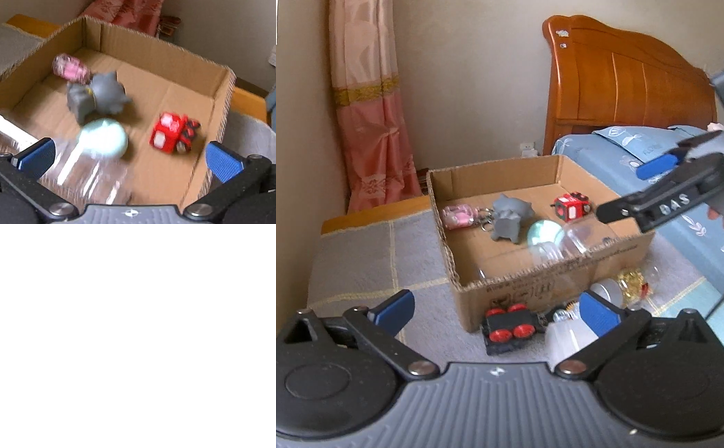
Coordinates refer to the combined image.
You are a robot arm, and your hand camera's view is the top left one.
In the depth comparison of point x=190, y=14 and the pale ball seen at x=104, y=136, the closer one is the pale ball seen at x=104, y=136.
From the lens, point x=188, y=34 is about 115 centimeters away.
A string stretched from point x=263, y=77 to point x=190, y=14 would measure 52 centimeters.
Going straight from point x=184, y=97 to point x=74, y=33 covers 20 centimeters.
Along the depth axis, point x=184, y=97 lies beyond point x=27, y=200 by 29 centimeters.
